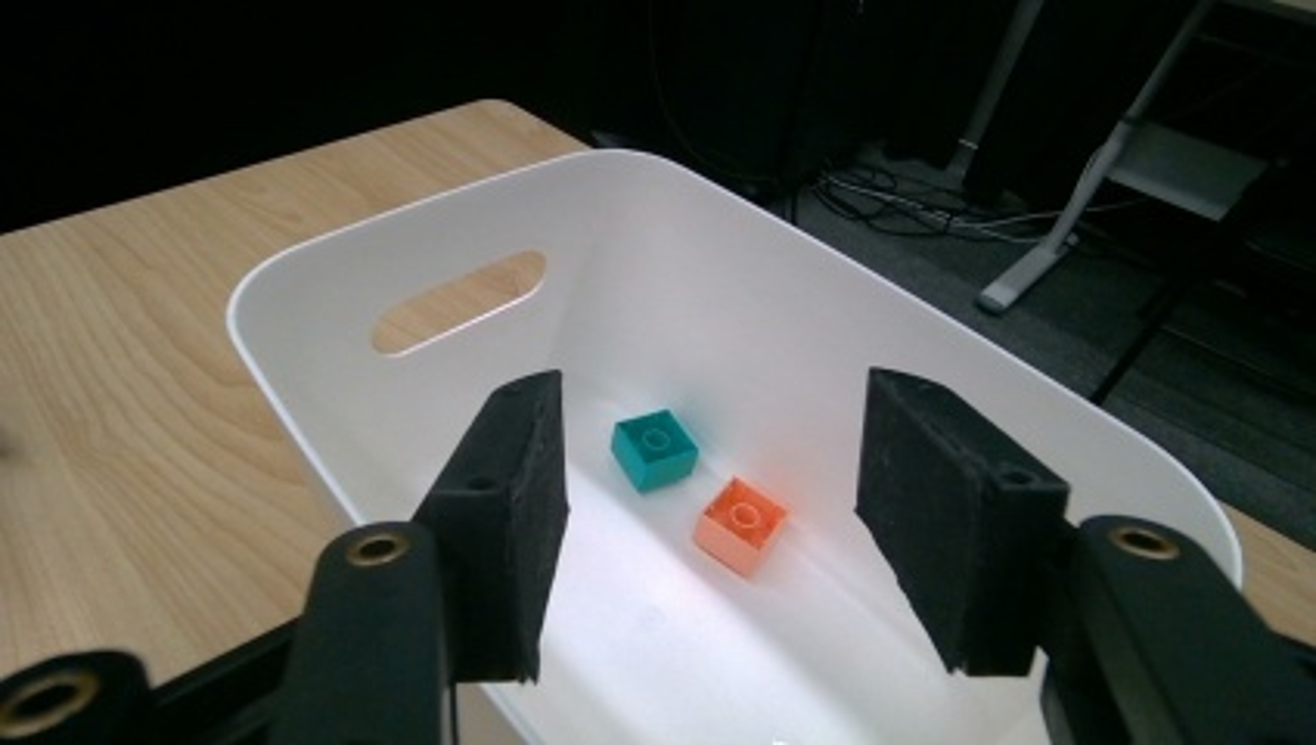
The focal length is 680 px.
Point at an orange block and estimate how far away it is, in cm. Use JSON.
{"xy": [743, 519], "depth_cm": 30.7}
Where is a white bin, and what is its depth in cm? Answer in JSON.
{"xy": [696, 315], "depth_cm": 30.7}
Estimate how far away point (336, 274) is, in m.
0.226
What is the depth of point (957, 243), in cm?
183.6
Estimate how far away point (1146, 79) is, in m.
1.634
